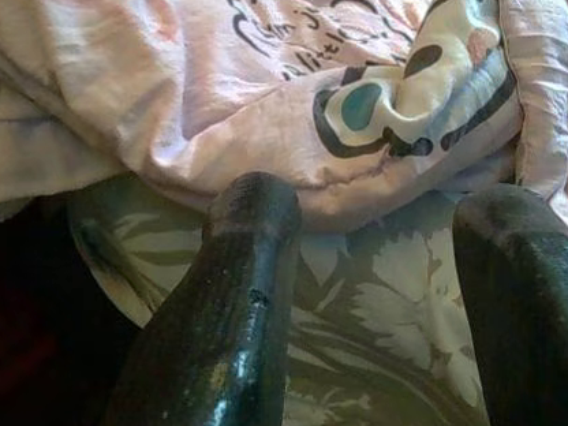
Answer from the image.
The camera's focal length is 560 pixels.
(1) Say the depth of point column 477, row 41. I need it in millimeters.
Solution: Approximately 273 mm.
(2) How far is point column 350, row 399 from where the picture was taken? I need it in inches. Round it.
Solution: About 16 in from the camera.
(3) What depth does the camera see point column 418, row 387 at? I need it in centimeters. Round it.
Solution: About 35 cm from the camera.
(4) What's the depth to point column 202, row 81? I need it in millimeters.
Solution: That's 311 mm.
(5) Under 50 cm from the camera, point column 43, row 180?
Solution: yes
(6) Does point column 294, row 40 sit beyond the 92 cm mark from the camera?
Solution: no
